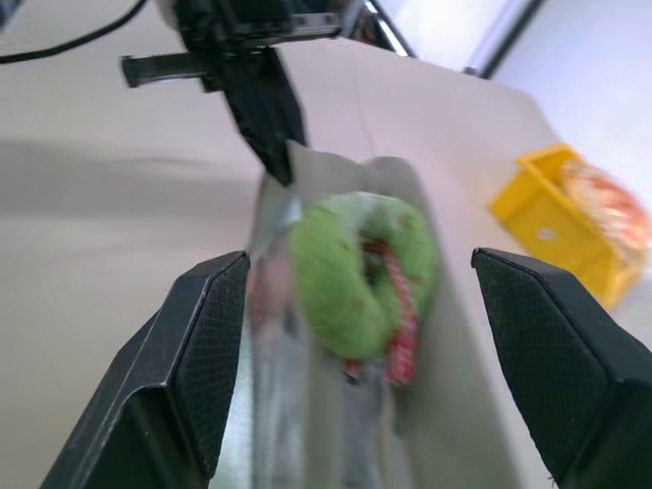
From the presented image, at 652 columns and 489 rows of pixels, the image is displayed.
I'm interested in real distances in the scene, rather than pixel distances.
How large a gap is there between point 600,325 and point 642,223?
0.482 meters

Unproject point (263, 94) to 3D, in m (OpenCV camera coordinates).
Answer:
(-0.029, -0.075, 0.201)

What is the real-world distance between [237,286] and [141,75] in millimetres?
149

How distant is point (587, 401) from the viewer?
0.200 feet

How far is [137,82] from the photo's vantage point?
19.1 cm

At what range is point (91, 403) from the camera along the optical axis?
0.058m

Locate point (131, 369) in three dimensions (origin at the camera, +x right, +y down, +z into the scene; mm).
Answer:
(-28, 19, 60)

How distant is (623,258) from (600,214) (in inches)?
2.02

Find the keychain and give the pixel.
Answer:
(350, 275)

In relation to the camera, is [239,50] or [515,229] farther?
[515,229]

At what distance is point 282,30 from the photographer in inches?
7.75

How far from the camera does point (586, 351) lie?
0.202ft

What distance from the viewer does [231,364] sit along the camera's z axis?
83 millimetres

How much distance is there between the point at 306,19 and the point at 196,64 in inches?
2.36

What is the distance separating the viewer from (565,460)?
0.216 ft

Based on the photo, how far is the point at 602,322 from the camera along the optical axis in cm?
6.5

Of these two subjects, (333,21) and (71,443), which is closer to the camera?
(71,443)

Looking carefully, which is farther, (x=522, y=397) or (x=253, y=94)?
(x=253, y=94)
